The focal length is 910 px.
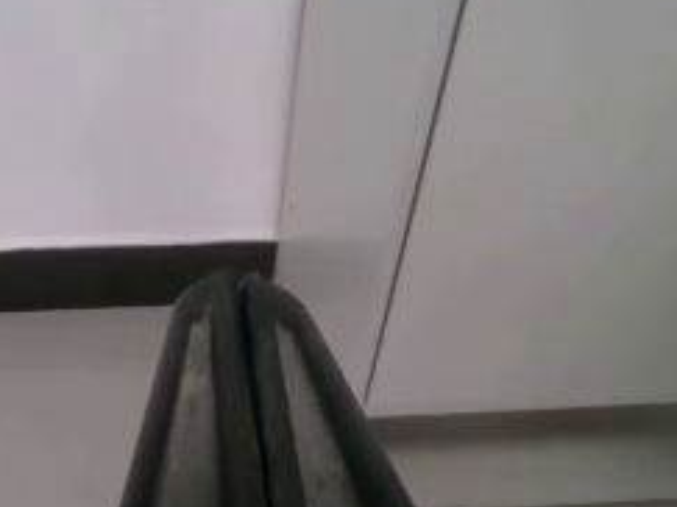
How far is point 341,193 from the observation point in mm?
538

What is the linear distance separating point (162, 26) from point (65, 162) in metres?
0.12

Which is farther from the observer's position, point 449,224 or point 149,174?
point 149,174

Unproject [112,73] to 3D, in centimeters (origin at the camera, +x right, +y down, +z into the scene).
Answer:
(-15.3, -12.2, 61.1)

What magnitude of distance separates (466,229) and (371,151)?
0.06 m

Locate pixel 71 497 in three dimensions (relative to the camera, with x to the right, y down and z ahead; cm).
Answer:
(-18.2, 16.6, 59.1)

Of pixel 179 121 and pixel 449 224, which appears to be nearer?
pixel 449 224

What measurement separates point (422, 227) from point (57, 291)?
0.36m

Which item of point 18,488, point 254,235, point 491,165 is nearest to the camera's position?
point 491,165

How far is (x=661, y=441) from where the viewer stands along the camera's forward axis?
70.6cm

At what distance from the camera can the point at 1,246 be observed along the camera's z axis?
665mm

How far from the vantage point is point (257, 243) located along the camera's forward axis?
72.3 centimetres

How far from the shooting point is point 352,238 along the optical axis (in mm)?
522

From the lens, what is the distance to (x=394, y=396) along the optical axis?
52.9 cm

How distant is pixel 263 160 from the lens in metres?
0.68

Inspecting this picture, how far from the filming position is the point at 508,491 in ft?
2.13

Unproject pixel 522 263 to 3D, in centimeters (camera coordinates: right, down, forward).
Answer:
(8.9, 0.6, 48.4)

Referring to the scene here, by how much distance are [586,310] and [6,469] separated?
38.5cm

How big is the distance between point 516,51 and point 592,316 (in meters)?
0.18

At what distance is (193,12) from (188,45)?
0.074 feet

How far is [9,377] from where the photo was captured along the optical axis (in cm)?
65.5

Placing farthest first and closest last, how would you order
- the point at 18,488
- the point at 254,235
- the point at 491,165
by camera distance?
the point at 254,235 → the point at 18,488 → the point at 491,165
